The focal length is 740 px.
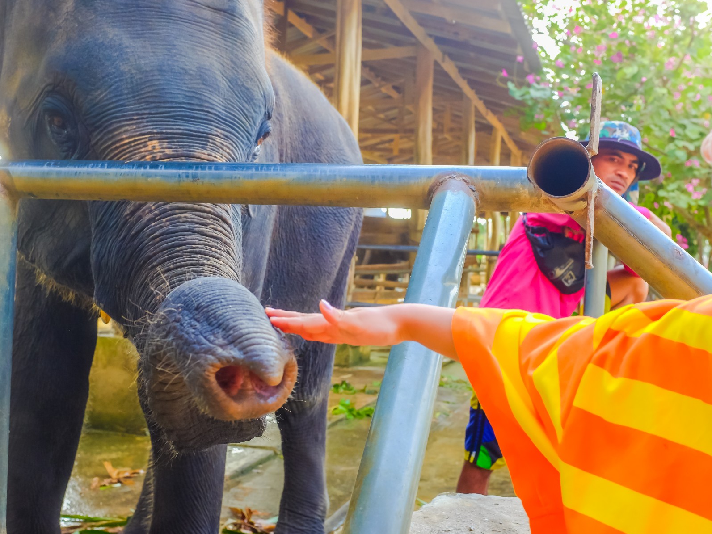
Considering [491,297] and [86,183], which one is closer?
[86,183]

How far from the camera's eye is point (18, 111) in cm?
211

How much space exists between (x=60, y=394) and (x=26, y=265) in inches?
17.8

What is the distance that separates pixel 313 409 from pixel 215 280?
2.03 metres

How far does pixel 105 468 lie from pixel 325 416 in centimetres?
119

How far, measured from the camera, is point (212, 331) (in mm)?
1207

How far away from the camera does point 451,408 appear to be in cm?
579

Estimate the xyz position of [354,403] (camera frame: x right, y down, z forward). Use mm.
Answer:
(-15, 1044, 5672)

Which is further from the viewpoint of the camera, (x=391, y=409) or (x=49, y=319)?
(x=49, y=319)

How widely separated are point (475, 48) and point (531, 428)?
304 inches

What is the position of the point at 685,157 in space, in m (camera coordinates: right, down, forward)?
(2.70, -0.90, 6.17)

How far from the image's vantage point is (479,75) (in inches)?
362

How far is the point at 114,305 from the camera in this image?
1.86 m

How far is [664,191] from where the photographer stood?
20.6 ft

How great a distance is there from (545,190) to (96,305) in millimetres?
1527

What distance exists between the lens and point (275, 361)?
44.5 inches

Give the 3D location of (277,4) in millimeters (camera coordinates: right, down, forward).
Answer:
(-718, -2406, 6789)

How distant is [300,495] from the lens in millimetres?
3013

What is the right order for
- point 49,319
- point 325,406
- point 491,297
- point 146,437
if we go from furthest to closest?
point 146,437
point 325,406
point 491,297
point 49,319

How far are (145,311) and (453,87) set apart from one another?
343 inches

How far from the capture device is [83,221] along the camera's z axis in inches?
82.3

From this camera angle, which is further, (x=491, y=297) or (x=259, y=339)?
(x=491, y=297)

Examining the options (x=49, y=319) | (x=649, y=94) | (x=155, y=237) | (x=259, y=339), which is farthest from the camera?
(x=649, y=94)
